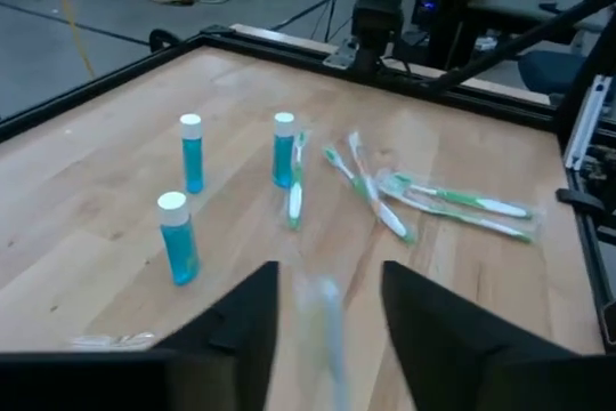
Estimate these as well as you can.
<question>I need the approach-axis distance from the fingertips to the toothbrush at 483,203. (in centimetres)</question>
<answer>Approximately 34.4 centimetres.</answer>
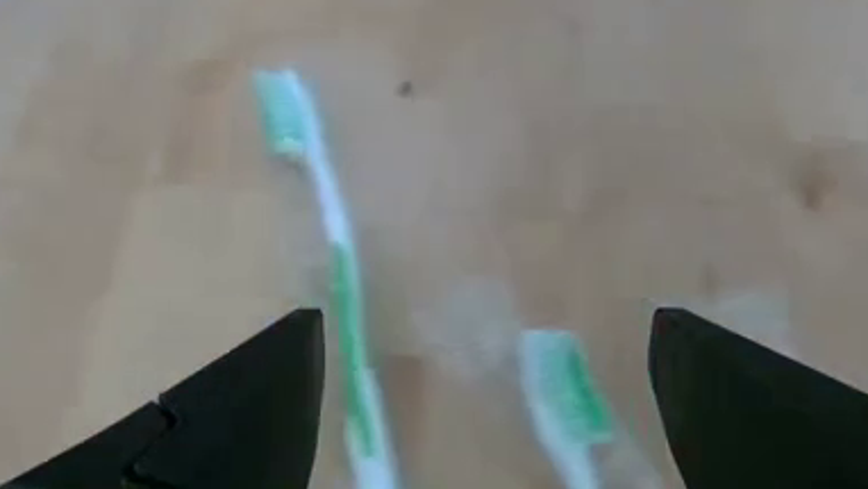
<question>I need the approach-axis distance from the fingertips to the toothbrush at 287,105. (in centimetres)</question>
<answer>Approximately 14.3 centimetres.</answer>
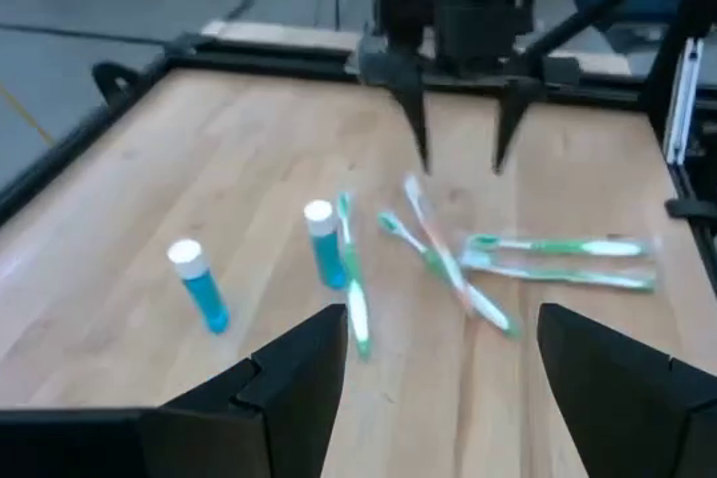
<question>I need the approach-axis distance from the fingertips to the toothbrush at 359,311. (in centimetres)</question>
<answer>Approximately 24.4 centimetres.</answer>
